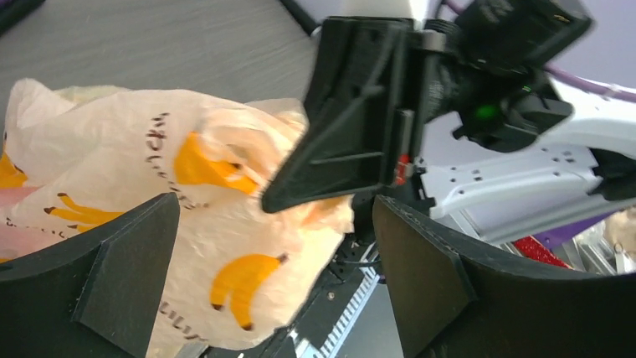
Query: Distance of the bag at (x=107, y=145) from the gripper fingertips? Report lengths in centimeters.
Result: 11.2 centimeters
